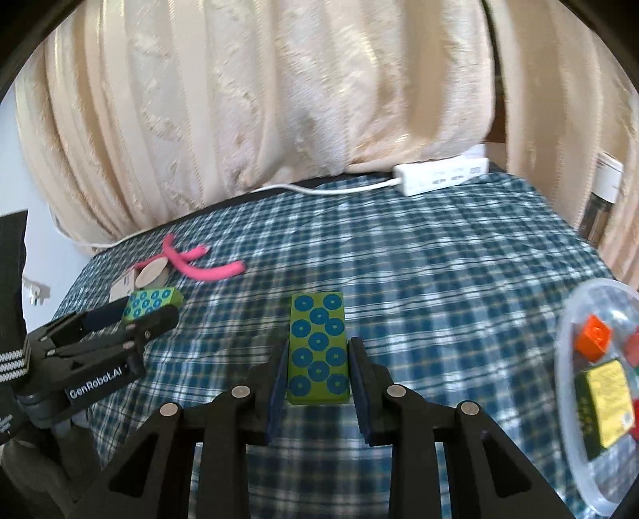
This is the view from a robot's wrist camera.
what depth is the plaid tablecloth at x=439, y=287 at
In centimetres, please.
20.9
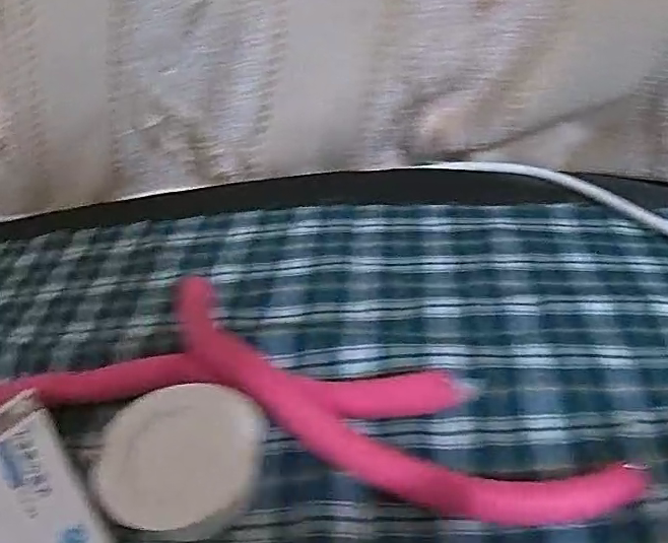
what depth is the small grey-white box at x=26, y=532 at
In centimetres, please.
19.5
